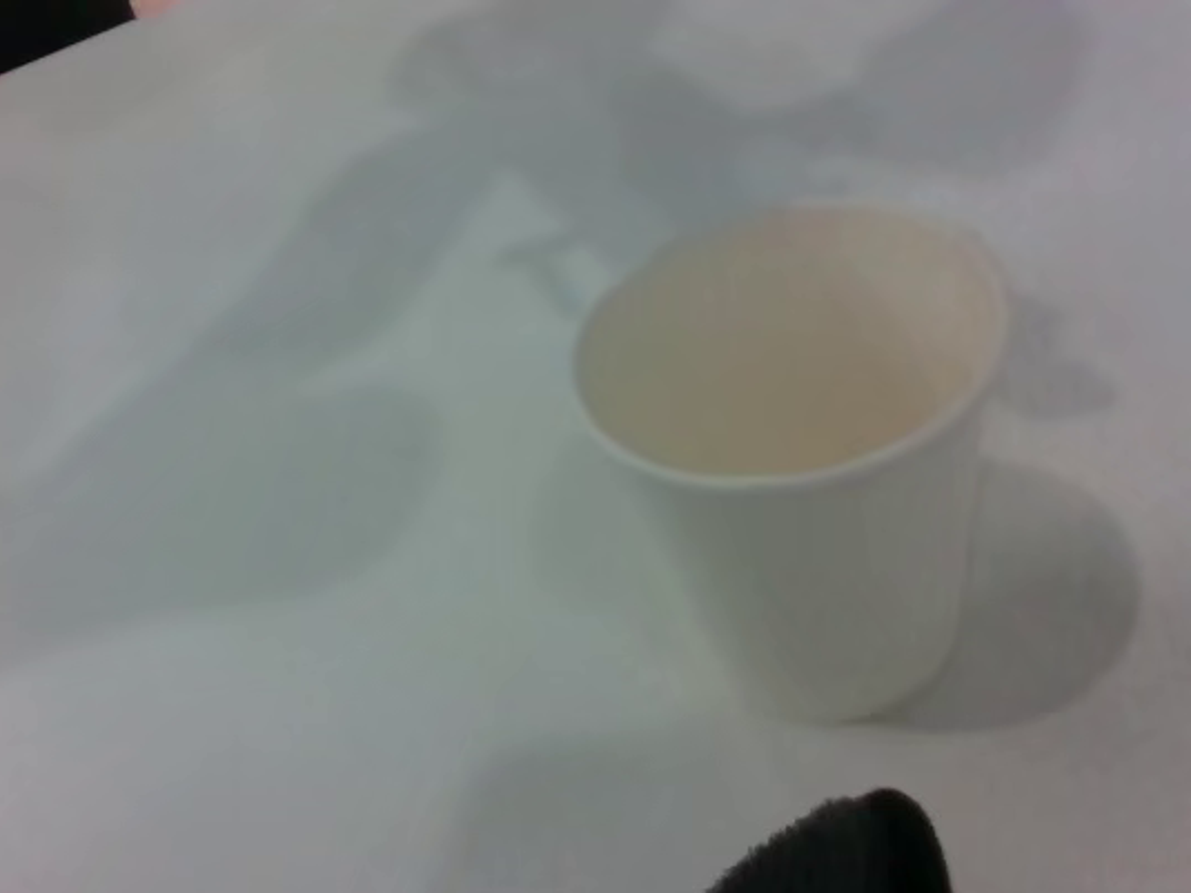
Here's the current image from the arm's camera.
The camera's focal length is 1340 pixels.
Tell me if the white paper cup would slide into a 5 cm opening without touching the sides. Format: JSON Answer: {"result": false}
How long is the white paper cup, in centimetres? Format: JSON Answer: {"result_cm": 10.1}
